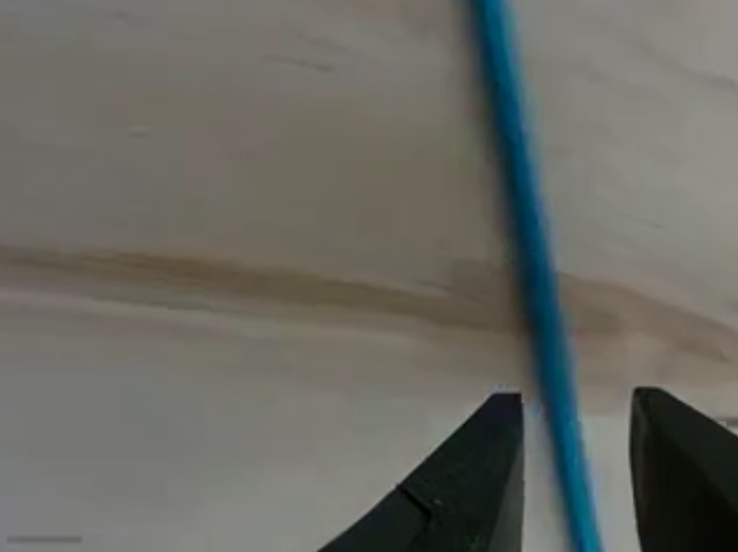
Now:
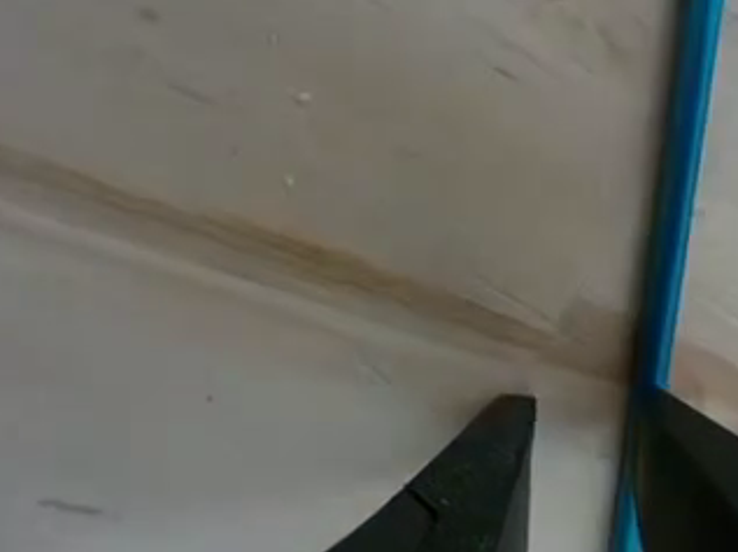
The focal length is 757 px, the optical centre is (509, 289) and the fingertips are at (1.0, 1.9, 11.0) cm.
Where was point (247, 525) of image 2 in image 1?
[210, 516]
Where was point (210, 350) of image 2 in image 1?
[123, 369]
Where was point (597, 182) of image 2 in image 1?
[440, 147]
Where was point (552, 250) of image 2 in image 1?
[417, 221]
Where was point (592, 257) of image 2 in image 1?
[458, 219]
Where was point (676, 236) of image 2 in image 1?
[533, 182]
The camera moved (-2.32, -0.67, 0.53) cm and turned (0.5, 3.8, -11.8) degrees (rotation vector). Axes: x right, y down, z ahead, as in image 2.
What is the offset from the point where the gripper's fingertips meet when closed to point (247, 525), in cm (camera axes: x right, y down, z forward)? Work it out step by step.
Same point in image 1: (210, 516)
Lens distortion: small
Corrected for the turn = (210, 516) rotated by (-0.5, -3.8, 11.8) degrees = (107, 457)
Shift in x = 107 - 247 = -140 px
Pixels from centre = 107 - 509 = -402 px
Depth = (focal length · move right - pixels from centre · move ahead) / shift = (757 · (-2.32) - (-402) · 0.53) / (-140) = (-1756.24 - (-213.06)) / (-140) = -1543.18 / (-140) = 11.0 cm
Right of the camera = (x - centre x) · depth / focal length = (247 - 509) · 11.0 / 757 = -3.8 cm
Down from the camera = (y - centre y) · depth / focal length = (525 - 289) · 11.0 / 757 = 3.4 cm
From the fingertips = (right, down, depth) - fingertips = (-3.8, 3.4, 11.0) - (1.0, 1.9, 11.0) = (-4.8, 1.5, 0.0) cm
Between the fingers? maybe
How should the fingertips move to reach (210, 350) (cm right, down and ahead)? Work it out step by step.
Same point in image 1: (123, 369)
Lens distortion: small
Corrected for the turn = (123, 369) rotated by (-0.5, -3.8, 11.8) degrees = (48, 290)
Shift in x = 48 - 210 = -162 px
Pixels from centre = 48 - 509 = -461 px
Depth = (focal length · move right - pixels from centre · move ahead) / shift = (757 · (-2.32) - (-461) · 0.53) / (-162) = (-1756.24 - (-244.33)) / (-162) = -1511.91 / (-162) = 9.3 cm
Right of the camera = (x - centre x) · depth / focal length = (210 - 509) · 9.3 / 757 = -3.7 cm
Down from the camera = (y - centre y) · depth / focal length = (350 - 289) · 9.3 / 757 = 0.7 cm
From the fingertips = (right, down, depth) - fingertips = (-3.7, 0.7, 9.3) - (1.0, 1.9, 11.0) = (-4.7, -1.2, -1.7) cm
Between the fingers? maybe
